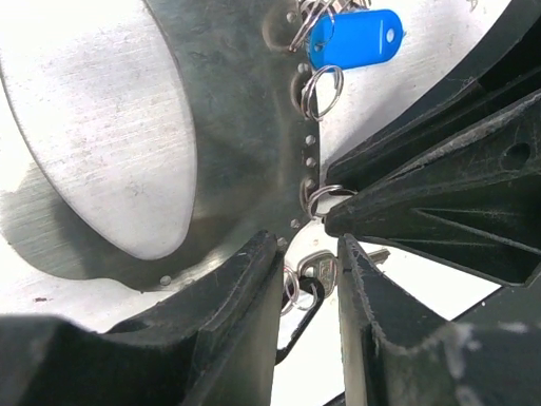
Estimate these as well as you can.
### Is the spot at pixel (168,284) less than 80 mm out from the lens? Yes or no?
No.

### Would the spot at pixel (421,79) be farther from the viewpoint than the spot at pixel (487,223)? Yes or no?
Yes.

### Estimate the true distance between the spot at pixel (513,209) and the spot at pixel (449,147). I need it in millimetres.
32

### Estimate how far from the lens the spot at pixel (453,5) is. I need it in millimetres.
202

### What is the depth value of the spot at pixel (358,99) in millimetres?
194

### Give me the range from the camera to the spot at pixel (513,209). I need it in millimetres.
147

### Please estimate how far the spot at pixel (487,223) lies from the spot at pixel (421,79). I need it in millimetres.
85

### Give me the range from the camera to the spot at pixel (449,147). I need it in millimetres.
143

